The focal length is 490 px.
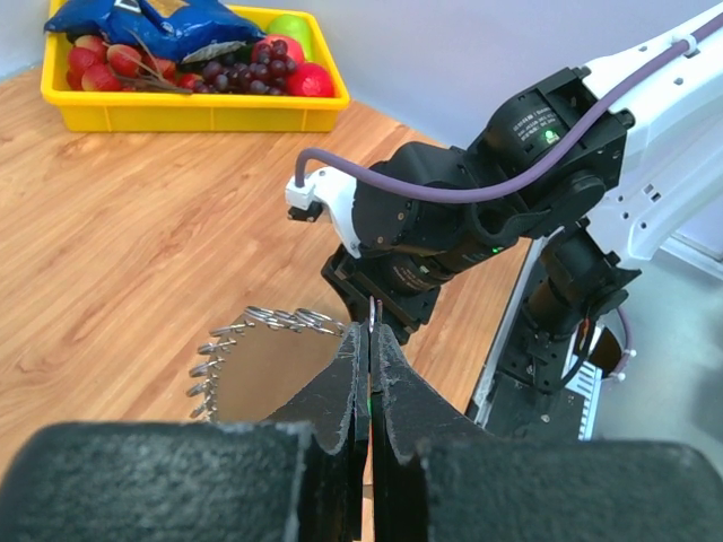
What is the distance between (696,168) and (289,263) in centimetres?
40.8

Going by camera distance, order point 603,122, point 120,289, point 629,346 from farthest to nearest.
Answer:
1. point 629,346
2. point 120,289
3. point 603,122

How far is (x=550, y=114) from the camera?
0.964ft

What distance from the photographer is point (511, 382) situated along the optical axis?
0.529m

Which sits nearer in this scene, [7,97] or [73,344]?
[73,344]

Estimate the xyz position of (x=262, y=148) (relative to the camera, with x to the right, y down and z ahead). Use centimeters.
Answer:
(-13.5, -16.8, 67.4)

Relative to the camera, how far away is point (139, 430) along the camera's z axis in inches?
1.36

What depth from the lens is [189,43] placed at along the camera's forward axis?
64.4 cm

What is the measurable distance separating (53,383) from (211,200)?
26.3 cm

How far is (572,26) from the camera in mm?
651

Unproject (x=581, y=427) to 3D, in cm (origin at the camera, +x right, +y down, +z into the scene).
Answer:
(23.4, 16.7, 51.1)

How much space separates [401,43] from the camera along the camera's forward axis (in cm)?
77.6

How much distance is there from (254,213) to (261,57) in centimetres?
22.7

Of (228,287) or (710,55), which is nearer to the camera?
(710,55)

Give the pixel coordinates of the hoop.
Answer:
(271, 320)

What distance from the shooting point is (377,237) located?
306 millimetres

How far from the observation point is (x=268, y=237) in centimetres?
58.1

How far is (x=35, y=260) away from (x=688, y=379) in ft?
2.465
